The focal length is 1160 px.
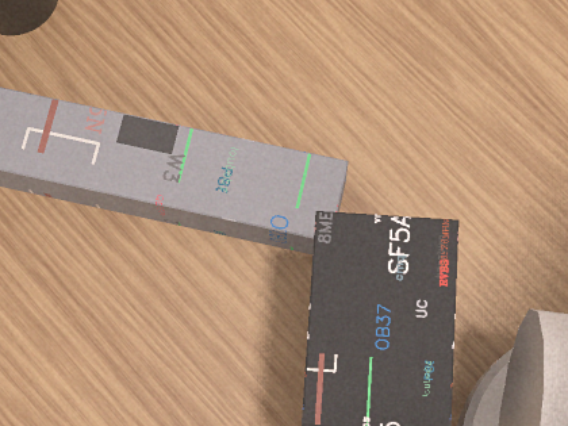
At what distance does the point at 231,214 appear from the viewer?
603 millimetres

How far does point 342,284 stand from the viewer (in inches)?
18.97

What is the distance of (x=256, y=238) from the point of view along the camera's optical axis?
2.066 ft

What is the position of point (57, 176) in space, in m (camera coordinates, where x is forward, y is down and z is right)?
(0.609, -0.019, -0.119)

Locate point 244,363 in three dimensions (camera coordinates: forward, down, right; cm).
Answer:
(62.3, 8.1, -2.1)

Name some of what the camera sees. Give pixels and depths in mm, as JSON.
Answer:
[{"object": "box", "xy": [158, 169], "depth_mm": 609}]

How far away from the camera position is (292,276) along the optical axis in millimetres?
635

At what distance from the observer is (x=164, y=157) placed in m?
0.611

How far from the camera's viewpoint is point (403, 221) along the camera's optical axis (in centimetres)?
48.8

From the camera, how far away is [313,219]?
60.1cm

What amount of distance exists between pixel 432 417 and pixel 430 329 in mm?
36

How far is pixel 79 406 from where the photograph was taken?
0.619 metres
